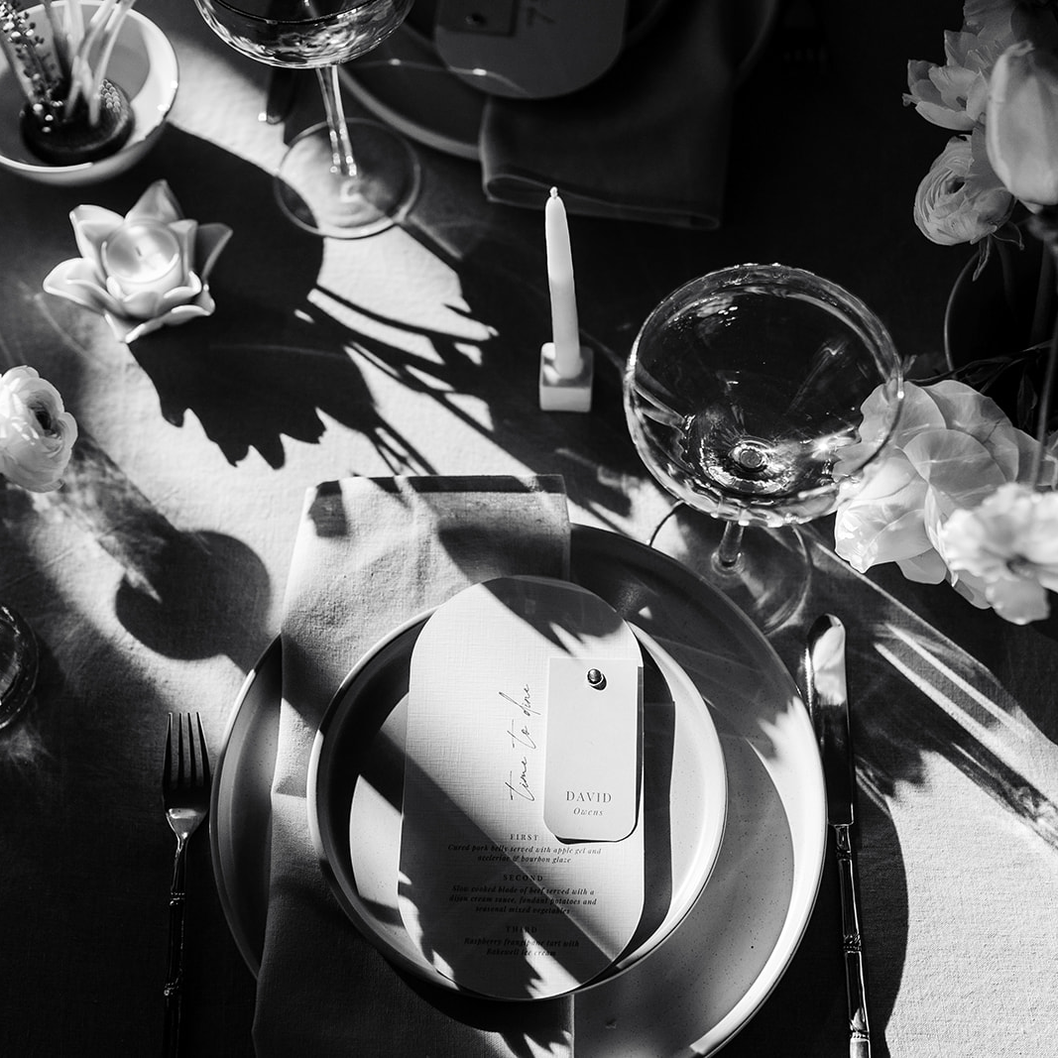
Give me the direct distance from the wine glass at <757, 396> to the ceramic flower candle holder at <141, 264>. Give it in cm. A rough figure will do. 32 cm
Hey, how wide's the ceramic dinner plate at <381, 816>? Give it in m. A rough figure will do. 0.17 m
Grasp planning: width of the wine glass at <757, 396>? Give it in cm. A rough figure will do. 12 cm
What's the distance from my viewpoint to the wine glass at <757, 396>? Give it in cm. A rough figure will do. 73 cm
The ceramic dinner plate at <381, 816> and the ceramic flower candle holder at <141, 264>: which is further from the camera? the ceramic flower candle holder
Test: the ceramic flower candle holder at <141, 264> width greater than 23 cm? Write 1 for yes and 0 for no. 0
